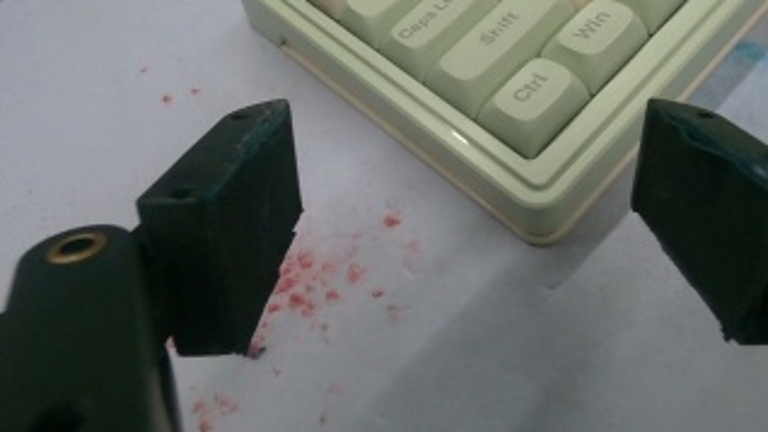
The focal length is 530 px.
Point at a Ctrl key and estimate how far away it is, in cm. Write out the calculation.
Pixel: (539, 100)
Opposite edges: (503, 138), (566, 71)
Apparent size = √((566 - 503)² + (138 - 71)²) = 92 px
Real size ≈ 2.2 cm
Distance from the camera = focal length · real size / apparent size = 530 · 2.2 / 92 = 12.7 cm
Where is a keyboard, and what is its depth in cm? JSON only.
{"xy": [501, 6], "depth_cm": 13.9}
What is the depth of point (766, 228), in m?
0.07
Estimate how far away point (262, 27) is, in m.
0.20
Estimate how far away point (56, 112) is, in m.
0.21
